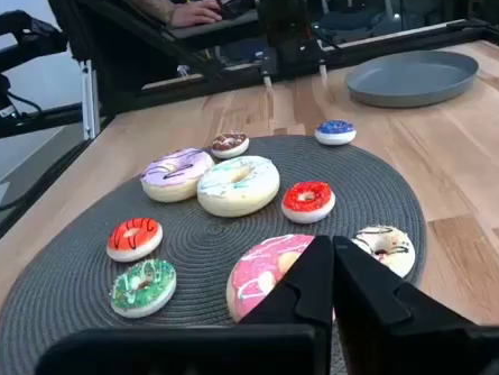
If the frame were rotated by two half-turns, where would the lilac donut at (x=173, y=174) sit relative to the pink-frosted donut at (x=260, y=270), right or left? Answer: left
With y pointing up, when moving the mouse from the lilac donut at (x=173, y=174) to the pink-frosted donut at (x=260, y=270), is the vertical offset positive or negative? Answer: negative
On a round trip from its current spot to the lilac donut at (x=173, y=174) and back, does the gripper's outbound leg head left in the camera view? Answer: yes
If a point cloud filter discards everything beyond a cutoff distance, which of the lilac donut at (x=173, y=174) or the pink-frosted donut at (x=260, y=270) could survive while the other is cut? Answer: the pink-frosted donut
